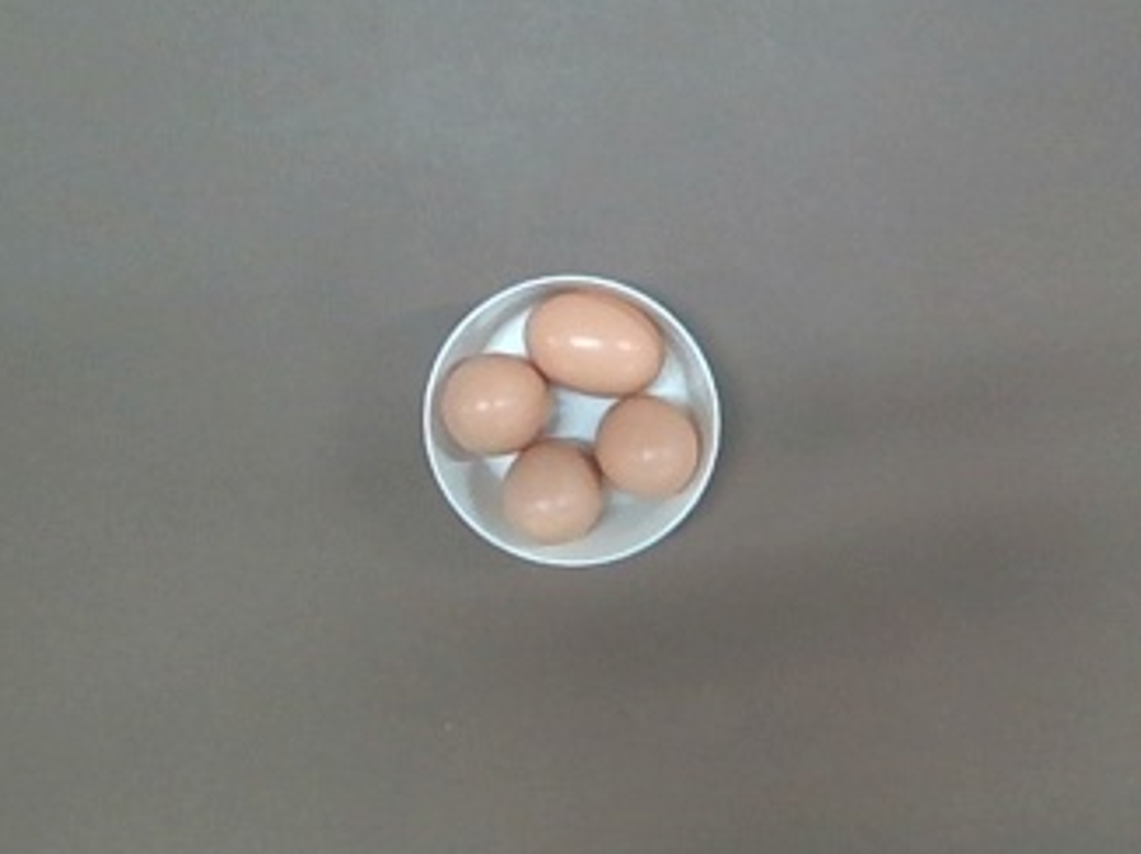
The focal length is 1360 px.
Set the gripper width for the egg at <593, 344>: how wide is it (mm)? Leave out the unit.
54
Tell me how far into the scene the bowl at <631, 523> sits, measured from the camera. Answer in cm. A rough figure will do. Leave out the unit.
56
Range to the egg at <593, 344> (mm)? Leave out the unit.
544
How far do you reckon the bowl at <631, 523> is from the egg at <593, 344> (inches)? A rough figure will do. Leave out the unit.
3
